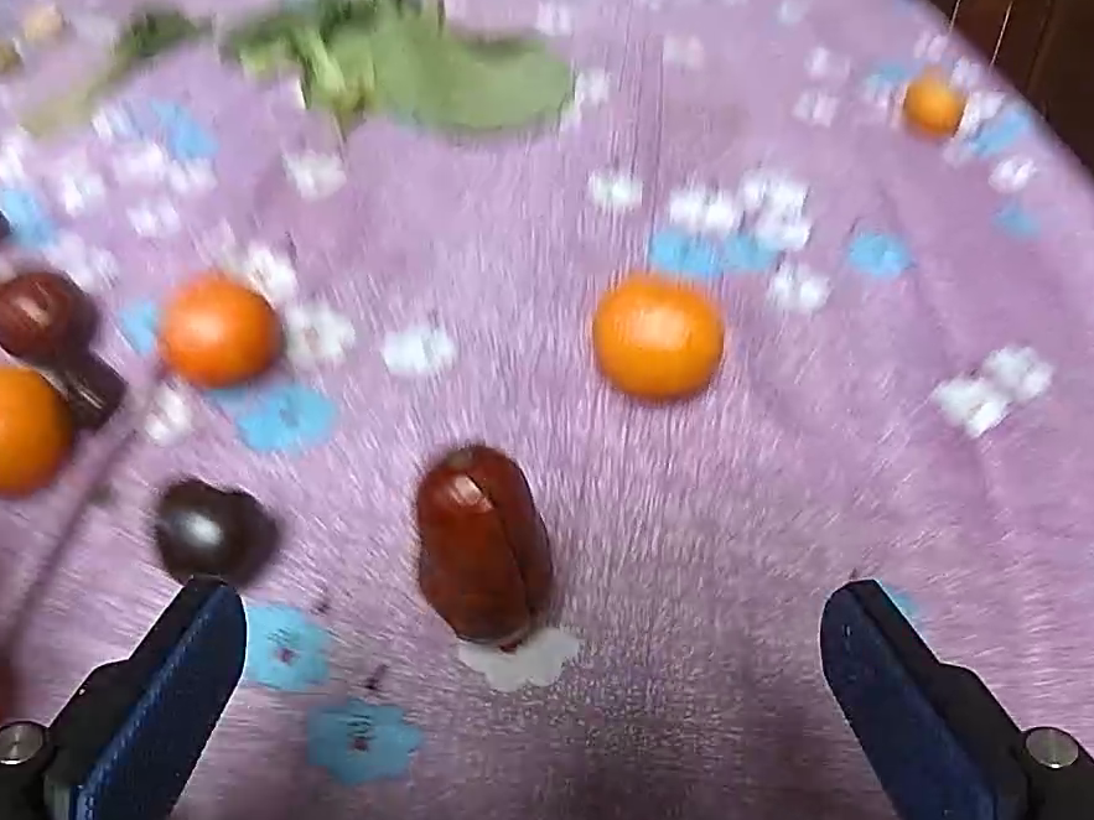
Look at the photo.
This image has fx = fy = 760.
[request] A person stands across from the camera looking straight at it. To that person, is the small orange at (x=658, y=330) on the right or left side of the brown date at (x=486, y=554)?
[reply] left
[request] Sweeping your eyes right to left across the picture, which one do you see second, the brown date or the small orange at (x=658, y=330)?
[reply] the brown date
